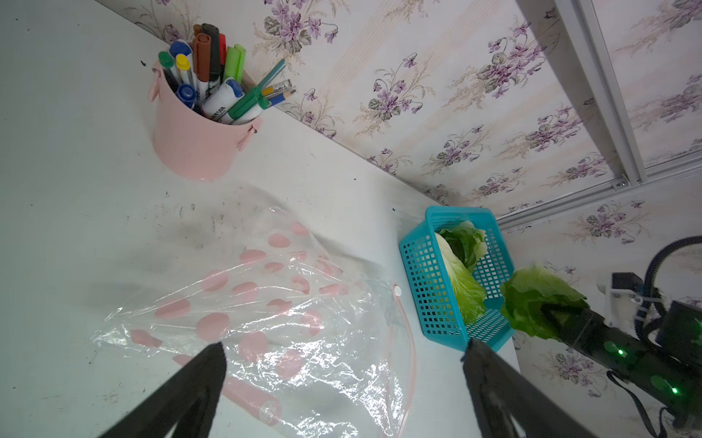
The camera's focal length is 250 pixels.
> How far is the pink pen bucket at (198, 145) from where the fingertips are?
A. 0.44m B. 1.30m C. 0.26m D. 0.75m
C
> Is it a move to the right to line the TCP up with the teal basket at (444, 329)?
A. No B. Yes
B
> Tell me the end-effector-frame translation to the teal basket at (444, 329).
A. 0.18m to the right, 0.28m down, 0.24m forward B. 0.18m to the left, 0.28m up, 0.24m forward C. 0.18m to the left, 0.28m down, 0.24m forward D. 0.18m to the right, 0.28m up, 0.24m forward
A
